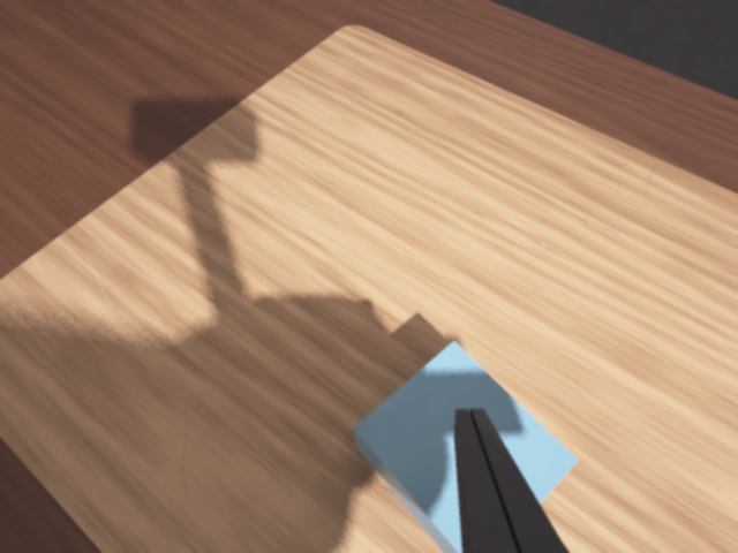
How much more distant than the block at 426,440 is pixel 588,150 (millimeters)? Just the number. 107
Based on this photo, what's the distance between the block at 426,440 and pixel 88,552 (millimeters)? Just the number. 123
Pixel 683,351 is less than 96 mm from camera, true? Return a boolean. False
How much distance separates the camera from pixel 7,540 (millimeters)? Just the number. 171
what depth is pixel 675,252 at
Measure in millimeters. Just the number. 232
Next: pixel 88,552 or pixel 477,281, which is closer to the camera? pixel 88,552
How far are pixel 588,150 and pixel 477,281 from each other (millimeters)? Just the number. 109
